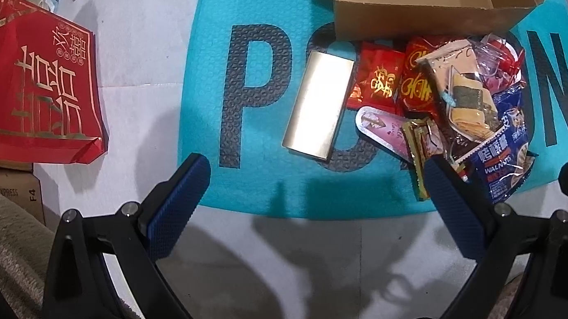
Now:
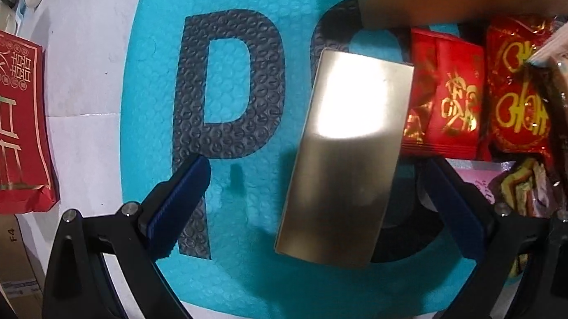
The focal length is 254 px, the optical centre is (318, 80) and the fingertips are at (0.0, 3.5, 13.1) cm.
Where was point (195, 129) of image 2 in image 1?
[238, 90]
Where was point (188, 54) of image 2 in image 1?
[235, 48]
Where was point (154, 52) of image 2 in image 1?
[211, 45]
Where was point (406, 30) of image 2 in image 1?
[359, 42]
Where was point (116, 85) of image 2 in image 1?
[178, 65]
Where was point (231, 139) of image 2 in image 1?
[259, 96]
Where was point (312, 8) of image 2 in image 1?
[308, 27]
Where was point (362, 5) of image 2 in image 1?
[335, 28]
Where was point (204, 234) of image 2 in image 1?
[238, 152]
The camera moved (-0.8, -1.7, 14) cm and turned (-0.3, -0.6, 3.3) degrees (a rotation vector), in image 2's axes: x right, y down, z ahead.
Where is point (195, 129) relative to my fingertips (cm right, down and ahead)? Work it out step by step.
Same point in image 1: (238, 90)
Lens distortion: too large to triangulate
Estimated depth: about 15.9 cm
Right of the camera: about -8.5 cm
Down from the camera: about 3.4 cm
Offset = (right, down, depth) - fingertips = (-8.5, 3.4, 15.9) - (0.0, 3.5, 13.1) = (-8.5, -0.1, 2.8) cm
Is that point where the fingertips would close? no
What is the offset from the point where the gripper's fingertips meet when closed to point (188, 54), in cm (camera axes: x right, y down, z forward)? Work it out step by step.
Same point in image 1: (235, 48)
Lens distortion: too large to triangulate
Estimated depth: about 17.3 cm
Right of the camera: about -9.8 cm
Down from the camera: about -2.0 cm
Offset = (right, down, depth) - fingertips = (-9.8, -2.0, 17.3) - (0.0, 3.5, 13.1) = (-9.8, -5.5, 4.2) cm
Is that point where the fingertips would close? no
